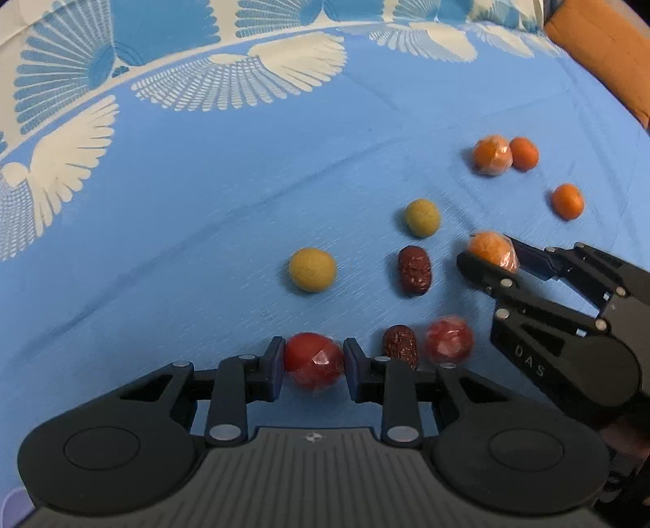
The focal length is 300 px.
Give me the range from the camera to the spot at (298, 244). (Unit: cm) It's 19.7 centimetres away.
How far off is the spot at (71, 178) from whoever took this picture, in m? It's about 0.214 metres away.
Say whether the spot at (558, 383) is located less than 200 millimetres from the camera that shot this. yes
